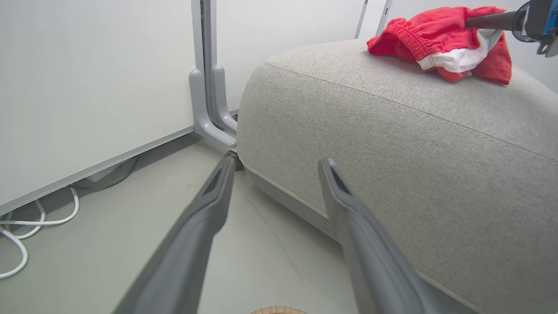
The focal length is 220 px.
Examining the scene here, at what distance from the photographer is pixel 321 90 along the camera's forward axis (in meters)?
0.32

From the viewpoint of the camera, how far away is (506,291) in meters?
0.25

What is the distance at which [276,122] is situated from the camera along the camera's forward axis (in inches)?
14.64

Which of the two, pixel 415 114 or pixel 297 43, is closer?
pixel 415 114

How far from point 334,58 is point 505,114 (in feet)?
0.77

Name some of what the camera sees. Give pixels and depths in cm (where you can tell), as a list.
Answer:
- white cable (20,237)
- shorts (443,47): 27.5 cm
- seat (402,128): 26.4 cm

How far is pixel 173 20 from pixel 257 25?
28.5 centimetres

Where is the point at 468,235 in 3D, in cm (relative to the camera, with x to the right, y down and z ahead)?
(22.2, 9.2, 25.0)

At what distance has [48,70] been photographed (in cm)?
35.5

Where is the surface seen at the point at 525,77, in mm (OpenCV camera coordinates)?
(454, -147, 370)

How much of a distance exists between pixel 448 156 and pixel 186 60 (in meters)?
0.58

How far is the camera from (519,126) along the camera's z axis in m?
0.23

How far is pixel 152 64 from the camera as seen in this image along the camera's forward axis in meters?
0.49

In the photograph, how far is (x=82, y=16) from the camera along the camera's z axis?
358 millimetres

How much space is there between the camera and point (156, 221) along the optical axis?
1.588 ft

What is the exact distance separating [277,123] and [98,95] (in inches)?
14.59

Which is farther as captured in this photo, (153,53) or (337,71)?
(153,53)

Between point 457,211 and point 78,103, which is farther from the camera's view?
point 78,103
